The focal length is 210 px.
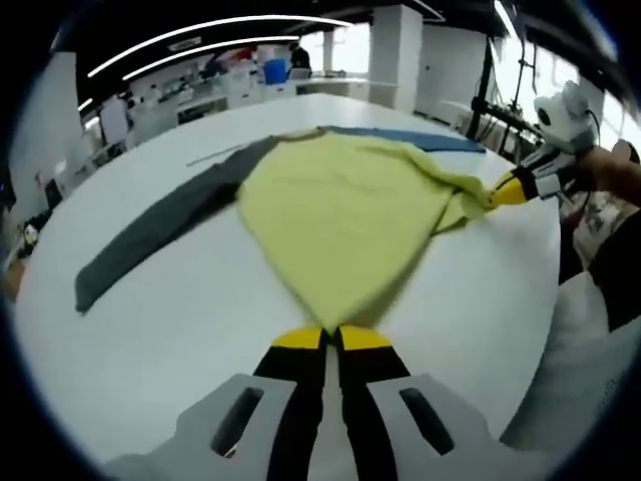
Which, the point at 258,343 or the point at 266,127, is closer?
the point at 258,343

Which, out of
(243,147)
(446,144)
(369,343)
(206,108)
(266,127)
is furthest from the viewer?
(206,108)

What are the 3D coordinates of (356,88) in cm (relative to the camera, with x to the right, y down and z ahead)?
(37.1, -204.5, 243.5)

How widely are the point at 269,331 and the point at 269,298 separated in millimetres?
28

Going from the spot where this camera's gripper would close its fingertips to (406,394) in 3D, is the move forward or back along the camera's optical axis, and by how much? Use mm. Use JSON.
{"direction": "back", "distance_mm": 70}

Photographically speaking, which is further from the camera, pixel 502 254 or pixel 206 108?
pixel 206 108

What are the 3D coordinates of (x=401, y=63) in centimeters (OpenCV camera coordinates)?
(135.8, -325.8, 287.4)

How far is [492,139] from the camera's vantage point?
1467 mm

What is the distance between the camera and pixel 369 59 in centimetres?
331.5

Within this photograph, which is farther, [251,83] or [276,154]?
[251,83]

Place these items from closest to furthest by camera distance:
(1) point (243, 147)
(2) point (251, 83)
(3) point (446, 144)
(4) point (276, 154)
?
(4) point (276, 154) < (1) point (243, 147) < (3) point (446, 144) < (2) point (251, 83)

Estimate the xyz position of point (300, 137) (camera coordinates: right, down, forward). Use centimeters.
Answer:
(-5.7, -19.7, 39.4)

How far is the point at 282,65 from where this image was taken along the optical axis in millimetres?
1886

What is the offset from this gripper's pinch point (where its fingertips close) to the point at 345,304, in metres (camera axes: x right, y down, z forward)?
(0.014, -0.001, 0.024)

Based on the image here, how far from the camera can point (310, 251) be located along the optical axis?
0.188 meters

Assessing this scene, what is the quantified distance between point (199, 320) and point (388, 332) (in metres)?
0.144

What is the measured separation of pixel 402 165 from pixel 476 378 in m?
0.304

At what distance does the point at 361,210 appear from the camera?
0.750 feet

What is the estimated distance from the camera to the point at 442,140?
17.45 inches

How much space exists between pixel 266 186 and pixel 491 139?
7.401 ft

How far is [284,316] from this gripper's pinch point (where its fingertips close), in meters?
0.037

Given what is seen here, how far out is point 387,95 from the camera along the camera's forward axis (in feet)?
10.946

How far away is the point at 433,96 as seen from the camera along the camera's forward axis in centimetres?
359.5

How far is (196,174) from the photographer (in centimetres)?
30.3

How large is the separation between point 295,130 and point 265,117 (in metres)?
0.212

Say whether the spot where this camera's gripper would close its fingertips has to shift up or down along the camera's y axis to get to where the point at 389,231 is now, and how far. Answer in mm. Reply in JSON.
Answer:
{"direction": "up", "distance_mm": 54}

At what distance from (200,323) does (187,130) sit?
2.462ft
